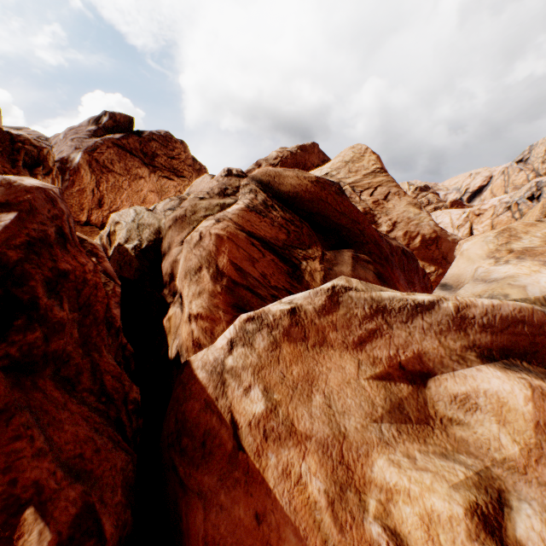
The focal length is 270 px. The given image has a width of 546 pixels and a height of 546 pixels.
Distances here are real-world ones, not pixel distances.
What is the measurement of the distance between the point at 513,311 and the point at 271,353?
144 inches

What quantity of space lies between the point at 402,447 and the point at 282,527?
76.6 inches

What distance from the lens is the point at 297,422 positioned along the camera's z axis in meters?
4.12

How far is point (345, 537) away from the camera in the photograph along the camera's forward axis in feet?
11.2

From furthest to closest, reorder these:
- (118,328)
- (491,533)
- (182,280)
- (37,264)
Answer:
(182,280), (118,328), (37,264), (491,533)

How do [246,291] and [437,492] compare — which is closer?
[437,492]

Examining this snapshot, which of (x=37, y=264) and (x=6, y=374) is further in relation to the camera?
(x=37, y=264)

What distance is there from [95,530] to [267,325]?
3287mm

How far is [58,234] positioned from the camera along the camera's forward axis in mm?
4629

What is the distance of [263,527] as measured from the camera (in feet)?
12.1

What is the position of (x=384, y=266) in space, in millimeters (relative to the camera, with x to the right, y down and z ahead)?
(4448, -256, 10906)

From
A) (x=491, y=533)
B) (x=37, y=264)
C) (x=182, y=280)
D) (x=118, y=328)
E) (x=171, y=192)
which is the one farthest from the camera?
(x=171, y=192)

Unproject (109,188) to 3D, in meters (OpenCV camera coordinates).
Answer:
(-16.73, -8.60, 27.95)

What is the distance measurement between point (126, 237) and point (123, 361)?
22.2ft

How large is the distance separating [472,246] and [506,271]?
67.9 inches

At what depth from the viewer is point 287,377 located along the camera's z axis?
458 centimetres

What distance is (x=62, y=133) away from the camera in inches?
1250

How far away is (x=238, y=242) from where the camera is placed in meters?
8.31

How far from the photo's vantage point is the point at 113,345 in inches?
267

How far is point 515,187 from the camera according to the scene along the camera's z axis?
56.5 metres

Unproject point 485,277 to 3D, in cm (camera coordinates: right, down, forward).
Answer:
(412, 9, 529)

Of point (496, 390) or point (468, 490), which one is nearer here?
point (468, 490)

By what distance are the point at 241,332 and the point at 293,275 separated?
4.56 m
